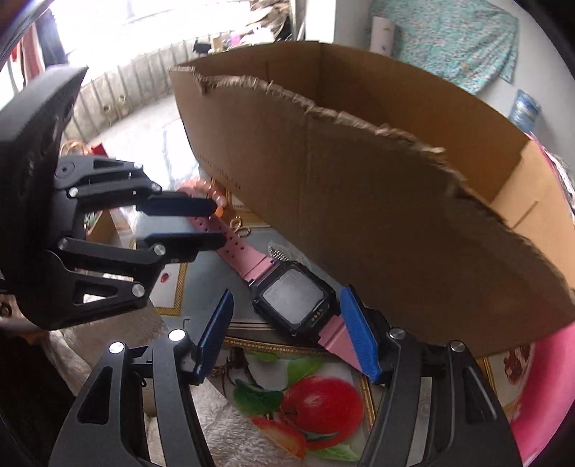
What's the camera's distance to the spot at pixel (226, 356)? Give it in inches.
Looks like 5 in.
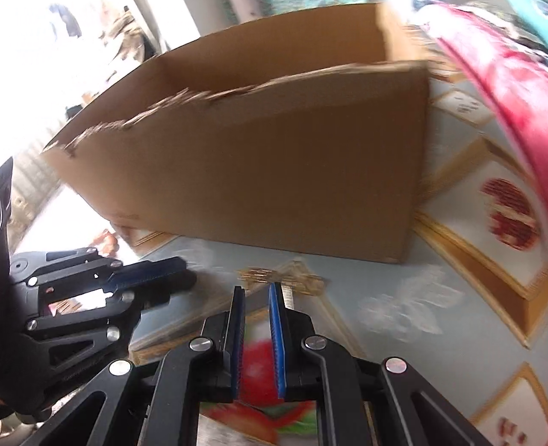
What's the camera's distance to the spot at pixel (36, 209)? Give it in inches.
Looks like 63 in.
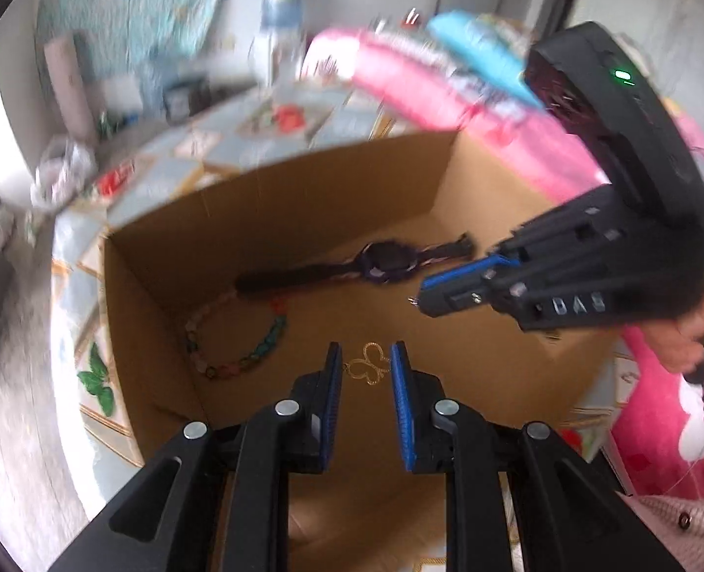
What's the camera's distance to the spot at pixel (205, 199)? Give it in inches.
Looks like 7 in.
